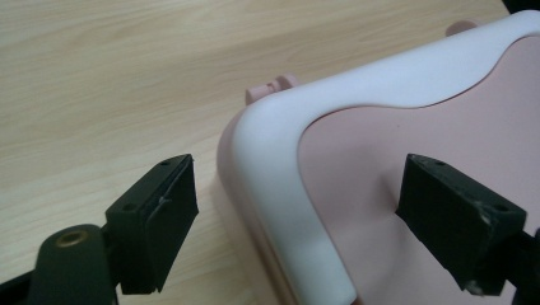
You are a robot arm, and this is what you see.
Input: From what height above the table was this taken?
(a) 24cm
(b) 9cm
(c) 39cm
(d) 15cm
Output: a
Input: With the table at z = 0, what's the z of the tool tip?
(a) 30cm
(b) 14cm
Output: b
